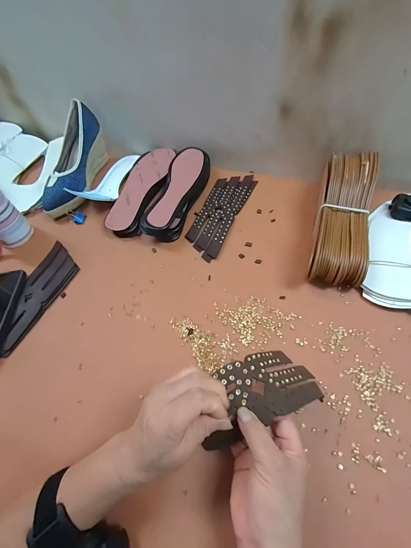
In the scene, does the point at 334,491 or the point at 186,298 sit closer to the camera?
the point at 334,491

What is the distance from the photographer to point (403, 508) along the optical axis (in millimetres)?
266

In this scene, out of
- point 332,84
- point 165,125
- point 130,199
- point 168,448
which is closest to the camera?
point 168,448

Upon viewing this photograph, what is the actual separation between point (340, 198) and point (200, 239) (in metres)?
0.243

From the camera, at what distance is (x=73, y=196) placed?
0.527 metres

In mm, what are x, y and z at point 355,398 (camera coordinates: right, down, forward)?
(188, 156, 322)

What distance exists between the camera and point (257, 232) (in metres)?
0.474

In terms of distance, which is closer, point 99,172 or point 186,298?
point 186,298

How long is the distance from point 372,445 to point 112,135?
0.716 metres

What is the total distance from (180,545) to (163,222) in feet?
1.351

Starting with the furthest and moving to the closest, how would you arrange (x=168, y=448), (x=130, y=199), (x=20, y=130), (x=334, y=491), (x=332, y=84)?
(x=20, y=130) → (x=130, y=199) → (x=332, y=84) → (x=334, y=491) → (x=168, y=448)

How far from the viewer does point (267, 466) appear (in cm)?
21.8

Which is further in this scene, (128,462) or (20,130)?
(20,130)

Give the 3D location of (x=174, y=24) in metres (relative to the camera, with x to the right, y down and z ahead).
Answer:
(-0.056, -0.444, 0.457)

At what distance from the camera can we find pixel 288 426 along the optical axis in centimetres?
25.3

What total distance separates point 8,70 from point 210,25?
452 mm

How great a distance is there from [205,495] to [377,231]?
0.457 metres

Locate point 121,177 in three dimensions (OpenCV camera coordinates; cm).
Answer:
(-18.7, -21.5, 57.0)

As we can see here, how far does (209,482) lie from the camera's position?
0.292m

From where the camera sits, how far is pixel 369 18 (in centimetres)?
33.7

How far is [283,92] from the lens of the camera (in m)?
0.430

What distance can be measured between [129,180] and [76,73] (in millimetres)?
375

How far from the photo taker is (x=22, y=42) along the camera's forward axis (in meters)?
0.560
